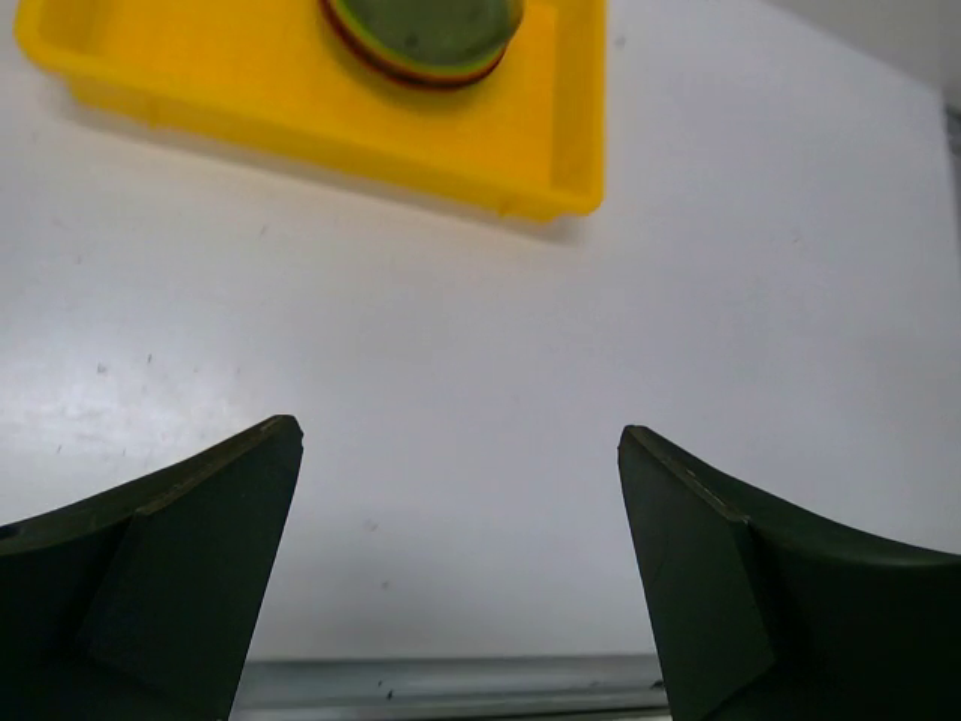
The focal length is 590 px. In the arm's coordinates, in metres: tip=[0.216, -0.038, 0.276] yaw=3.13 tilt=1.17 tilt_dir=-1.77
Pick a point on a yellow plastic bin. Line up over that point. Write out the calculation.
Yellow plastic bin: at (256, 74)
Going straight down, the gripper lands at: (308, 481)
Offset right in the picture ≈ -0.061 m
Offset up in the picture ≈ 0.284 m
Picture right, in the arm's axes = (cos(yaw), sin(yaw)) = (cos(3.13), sin(3.13)) = (-1.000, 0.012)
Picture up, in the arm's axes = (-sin(yaw), cos(yaw)) = (-0.012, -1.000)
Move = offset right * picture right + offset up * picture up = -0.061 * (-1.000, 0.012) + 0.284 * (-0.012, -1.000) = (0.058, -0.285) m
Goal = tip + move = (0.216, -0.038) + (0.058, -0.285) = (0.274, -0.323) m
Length of the move = sqrt(0.058^2 + (-0.285)^2) = 0.291 m
Lined up to begin with (within 0.02 m)? 0.291 >= 0.02, so no
